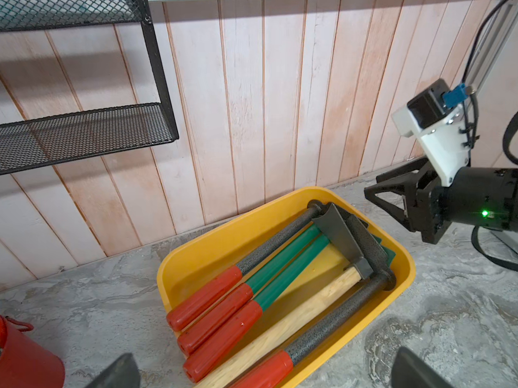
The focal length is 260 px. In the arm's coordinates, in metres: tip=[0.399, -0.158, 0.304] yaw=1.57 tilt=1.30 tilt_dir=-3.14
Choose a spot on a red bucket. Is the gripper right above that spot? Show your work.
Red bucket: at (18, 376)
Where the gripper would land: below the picture
Gap right in the picture: about -0.269 m
Gap up in the picture: about 0.058 m
Picture right, in the arm's axes = (cos(yaw), sin(yaw)) = (cos(1.57), sin(1.57)) = (0.001, 1.000)
Picture up, in the arm's axes = (-sin(yaw), cos(yaw)) = (-1.000, 0.001)
Move = gap right * picture right + gap up * picture up = -0.269 * (0.001, 1.000) + 0.058 * (-1.000, 0.001) = (-0.058, -0.269) m
New position = tip + move = (0.399, -0.158) + (-0.058, -0.269) = (0.341, -0.427) m
Length of the move = sqrt((-0.058)^2 + (-0.269)^2) = 0.275 m
Lined up (within 0.02 m)? 0.275 >= 0.02, so no
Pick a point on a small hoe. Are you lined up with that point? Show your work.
Small hoe: at (262, 344)
Where the gripper would land: below the picture
Gap right in the picture: about -0.004 m
Gap up in the picture: about 0.089 m
Picture right, in the arm's axes = (cos(yaw), sin(yaw)) = (cos(1.57), sin(1.57)) = (0.001, 1.000)
Picture up, in the arm's axes = (-sin(yaw), cos(yaw)) = (-1.000, 0.001)
Move = gap right * picture right + gap up * picture up = -0.004 * (0.001, 1.000) + 0.089 * (-1.000, 0.001) = (-0.089, -0.004) m
New position = tip + move = (0.399, -0.158) + (-0.089, -0.004) = (0.310, -0.162) m
Length of the move = sqrt((-0.089)^2 + (-0.004)^2) = 0.089 m
Lined up (within 0.02 m)? 0.089 >= 0.02, so no
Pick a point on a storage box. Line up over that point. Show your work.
Storage box: at (206, 250)
Where the gripper would land: below the picture
Gap right in the picture: about -0.098 m
Gap up in the picture: about 0.243 m
Picture right, in the arm's axes = (cos(yaw), sin(yaw)) = (cos(1.57), sin(1.57)) = (0.001, 1.000)
Picture up, in the arm's axes = (-sin(yaw), cos(yaw)) = (-1.000, 0.001)
Move = gap right * picture right + gap up * picture up = -0.098 * (0.001, 1.000) + 0.243 * (-1.000, 0.001) = (-0.243, -0.098) m
New position = tip + move = (0.399, -0.158) + (-0.243, -0.098) = (0.156, -0.256) m
Length of the move = sqrt((-0.243)^2 + (-0.098)^2) = 0.262 m
Already lined up (within 0.02 m)? 0.262 >= 0.02, so no
